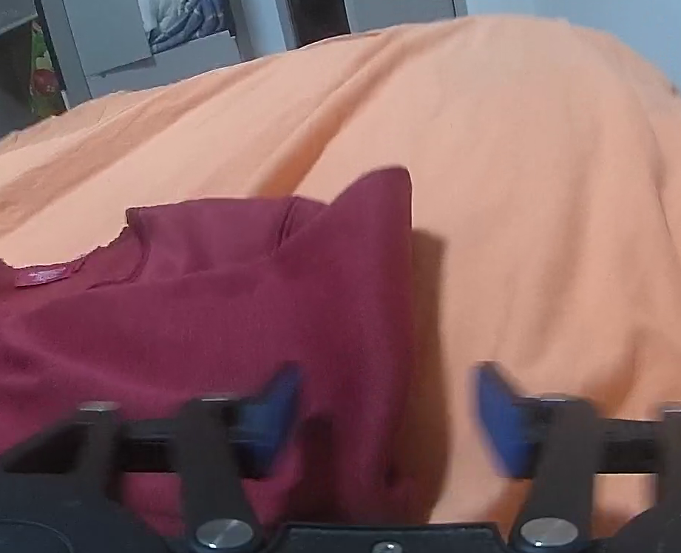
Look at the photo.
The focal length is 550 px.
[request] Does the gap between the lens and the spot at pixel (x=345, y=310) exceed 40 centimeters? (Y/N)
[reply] N
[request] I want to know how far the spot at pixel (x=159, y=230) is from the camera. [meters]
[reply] 0.296
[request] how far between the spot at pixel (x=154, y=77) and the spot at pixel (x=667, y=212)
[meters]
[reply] 2.878
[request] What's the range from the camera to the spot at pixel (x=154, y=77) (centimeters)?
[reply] 265.5
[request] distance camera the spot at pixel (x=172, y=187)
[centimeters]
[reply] 38.3
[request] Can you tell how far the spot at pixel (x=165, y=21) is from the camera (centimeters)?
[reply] 251.8
